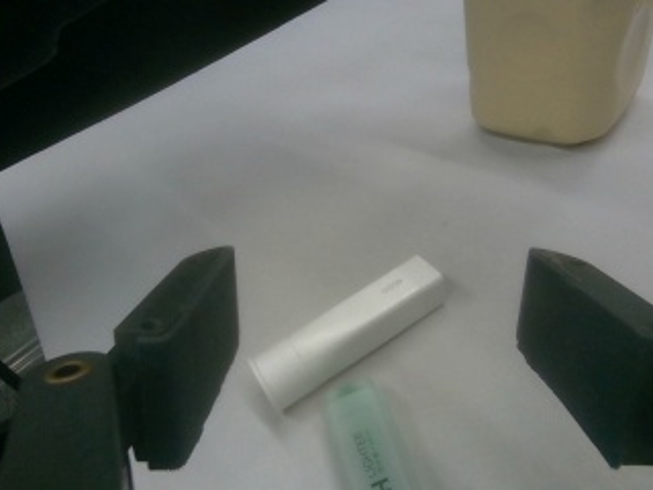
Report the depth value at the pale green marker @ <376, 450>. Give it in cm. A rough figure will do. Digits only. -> 15
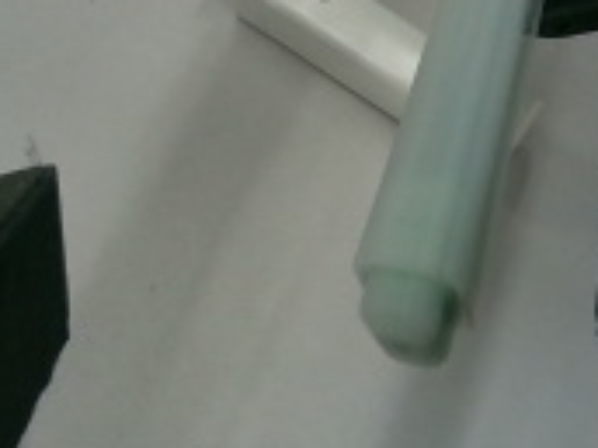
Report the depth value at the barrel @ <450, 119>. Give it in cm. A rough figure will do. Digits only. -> 11
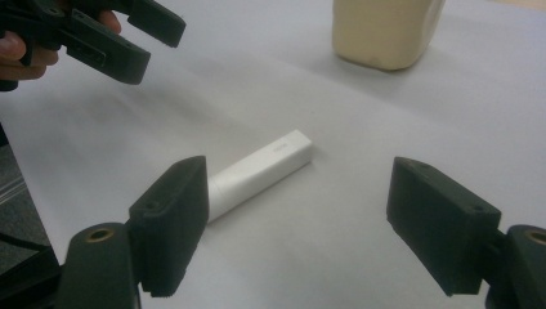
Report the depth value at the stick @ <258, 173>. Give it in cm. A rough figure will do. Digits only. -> 18
